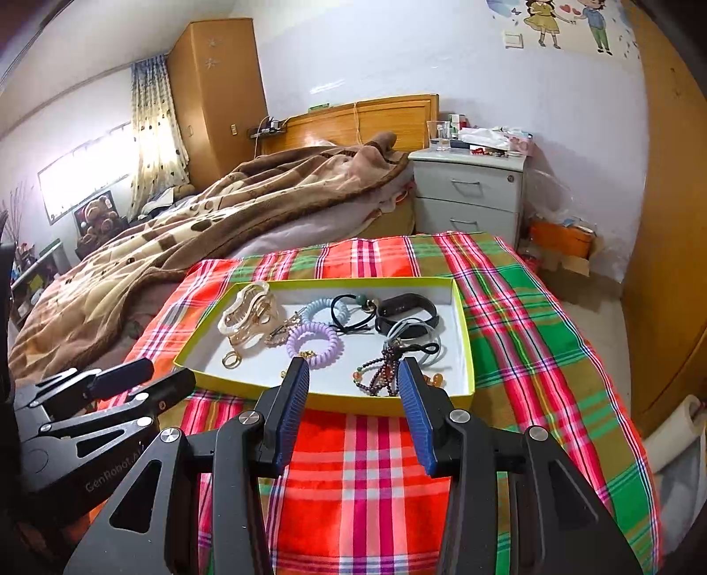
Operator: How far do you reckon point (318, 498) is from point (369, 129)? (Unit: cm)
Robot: About 154.2 cm.
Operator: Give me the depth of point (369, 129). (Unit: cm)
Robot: 127.5 cm from the camera.
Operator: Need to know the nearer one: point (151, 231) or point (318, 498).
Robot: Pretty sure it's point (318, 498).
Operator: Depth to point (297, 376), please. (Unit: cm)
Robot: Around 10.3 cm.
